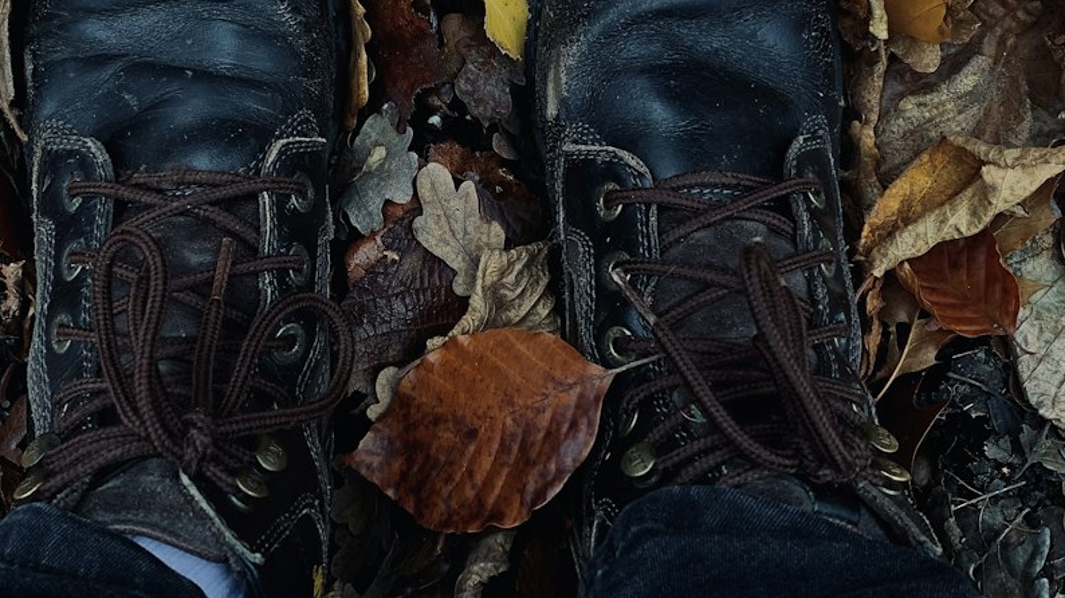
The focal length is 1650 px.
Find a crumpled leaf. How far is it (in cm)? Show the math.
Location: (484, 429)
Opposite edges: (374, 483), (610, 370)
Span in pixels = √((610 − 374)² + (483 − 370)²) = 262 px
Real span ≈ 9.3 cm
Distance from the camera = focal length × real span ÷ span in pixels = 1650 × 9.3 ÷ 262 = 58.6 cm
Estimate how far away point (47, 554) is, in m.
0.48
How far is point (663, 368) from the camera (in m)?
0.58
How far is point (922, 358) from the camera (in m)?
0.62
